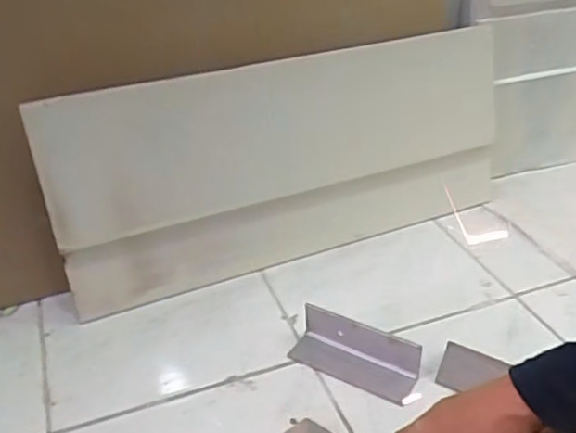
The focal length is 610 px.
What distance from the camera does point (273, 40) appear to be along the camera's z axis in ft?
3.063

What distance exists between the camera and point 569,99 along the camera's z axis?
39.47 inches

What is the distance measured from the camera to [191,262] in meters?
0.845

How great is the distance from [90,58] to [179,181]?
242mm

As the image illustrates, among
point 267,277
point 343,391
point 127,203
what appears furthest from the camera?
point 267,277

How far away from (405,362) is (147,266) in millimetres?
363

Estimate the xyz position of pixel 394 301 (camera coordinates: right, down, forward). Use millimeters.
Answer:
(141, 113, 802)

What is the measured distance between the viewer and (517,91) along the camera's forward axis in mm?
970

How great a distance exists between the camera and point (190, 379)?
703 millimetres

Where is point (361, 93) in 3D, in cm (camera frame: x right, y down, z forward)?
(10.5, -17.7, 88.4)

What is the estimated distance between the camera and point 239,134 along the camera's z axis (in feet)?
2.734

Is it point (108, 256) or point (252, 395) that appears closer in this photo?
point (252, 395)

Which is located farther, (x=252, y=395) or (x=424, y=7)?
(x=424, y=7)

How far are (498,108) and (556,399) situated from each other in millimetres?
671

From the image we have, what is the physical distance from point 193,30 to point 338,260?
1.279 ft

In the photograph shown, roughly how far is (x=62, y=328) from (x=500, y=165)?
0.730 metres

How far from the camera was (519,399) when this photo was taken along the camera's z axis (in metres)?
0.406

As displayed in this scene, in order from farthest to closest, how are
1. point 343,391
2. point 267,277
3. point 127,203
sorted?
point 267,277
point 127,203
point 343,391

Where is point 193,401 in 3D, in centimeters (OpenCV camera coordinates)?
(-10.6, 20.9, 68.0)

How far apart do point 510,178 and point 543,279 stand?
10.00 inches

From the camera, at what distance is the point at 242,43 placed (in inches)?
36.28

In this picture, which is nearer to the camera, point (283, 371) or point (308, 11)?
point (283, 371)

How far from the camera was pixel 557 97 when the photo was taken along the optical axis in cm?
99.6
